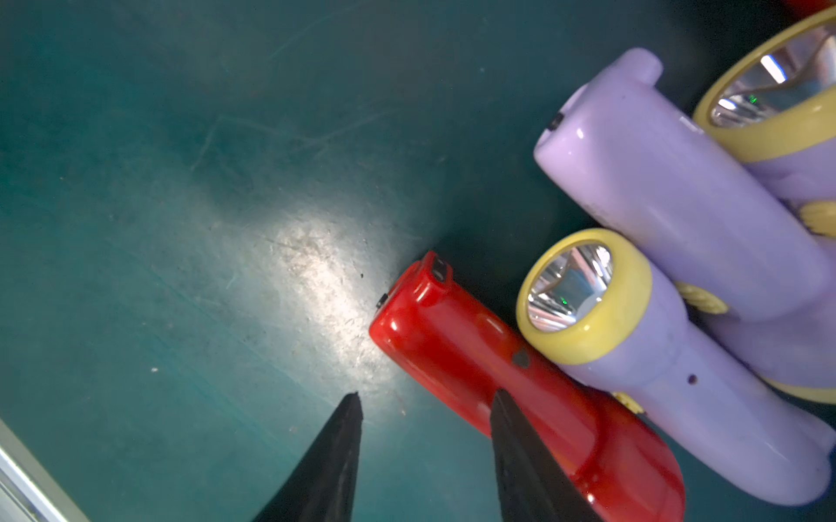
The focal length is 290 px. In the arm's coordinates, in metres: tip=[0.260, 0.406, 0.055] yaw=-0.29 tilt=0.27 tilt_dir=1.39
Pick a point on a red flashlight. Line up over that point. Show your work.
Red flashlight: at (474, 362)
Spot straight below the gripper: (421, 347)
Error right in the image ≈ 0.019 m
Error up in the image ≈ 0.016 m, after correcting for the viewing angle (in raw pixels, the point is below the landing spot)
Image right, in the arm's axes = (cos(yaw), sin(yaw)) = (cos(-0.29), sin(-0.29)) = (0.958, -0.286)
Image up, in the arm's axes = (-sin(yaw), cos(yaw)) = (0.286, 0.958)
Move = error right × image right + error up × image up = 0.019 × (0.958, -0.286) + 0.016 × (0.286, 0.958) = (0.023, 0.010) m
New position = tip + move = (0.260, 0.406) + (0.023, 0.010) = (0.283, 0.416) m
Length of the move = √(0.023² + 0.010²) = 0.025 m
Lined up to begin with (within 0.02 m)? 0.025 ≥ 0.02, so no
